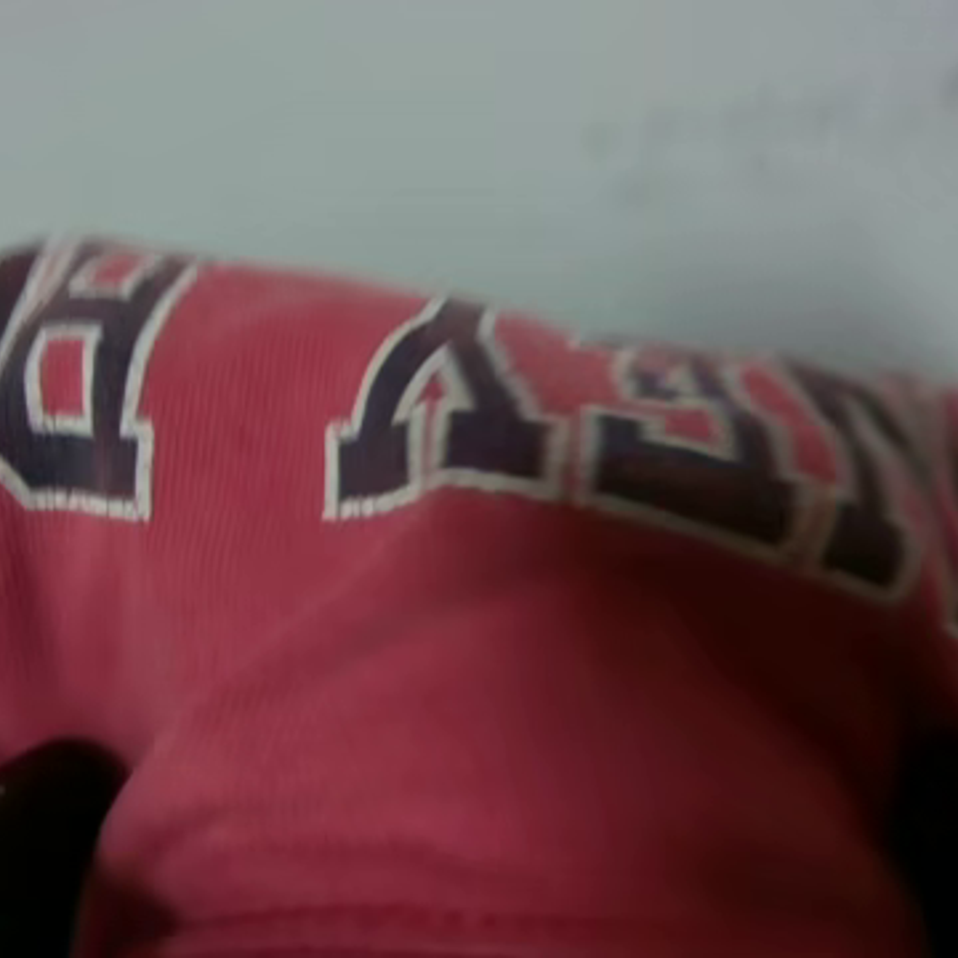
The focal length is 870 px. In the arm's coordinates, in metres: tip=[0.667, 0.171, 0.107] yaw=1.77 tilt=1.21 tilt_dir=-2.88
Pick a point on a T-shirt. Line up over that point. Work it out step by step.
T-shirt: pixel (451, 754)
Going straight down, the gripper lands at: (491, 785)
Offset right in the picture ~ 0.001 m
Offset up in the picture ~ -0.008 m, after correcting for the viewing angle (in raw pixels, the point is above the landing spot)
Picture right, in the arm's axes = (cos(yaw), sin(yaw)) = (cos(1.77), sin(1.77)) = (-0.198, 0.980)
Picture up, in the arm's axes = (-sin(yaw), cos(yaw)) = (-0.980, -0.198)
Move = offset right * picture right + offset up * picture up = 0.001 * (-0.198, 0.980) + (-0.008) * (-0.980, -0.198) = (0.008, 0.003) m
Target = tip + move = (0.667, 0.171) + (0.008, 0.003) = (0.675, 0.174) m
Distance to move = sqrt(0.008**2 + 0.003**2) = 0.009 m
Lined up before moving (within 0.02 m)? 0.009 < 0.02, so yes
